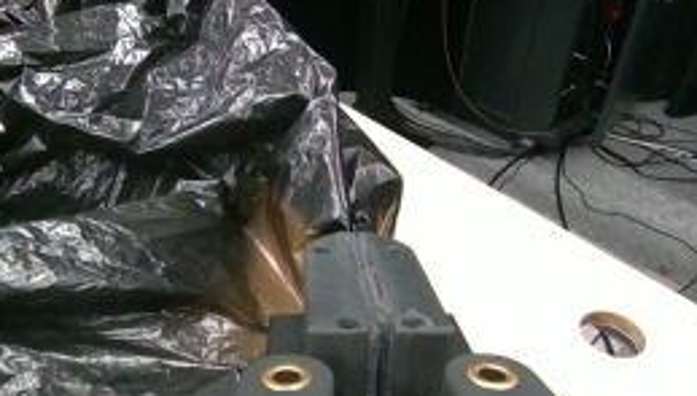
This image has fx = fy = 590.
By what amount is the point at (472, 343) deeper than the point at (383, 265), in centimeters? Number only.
36.4
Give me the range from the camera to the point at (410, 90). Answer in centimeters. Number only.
189.9
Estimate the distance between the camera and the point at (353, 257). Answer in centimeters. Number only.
10.9
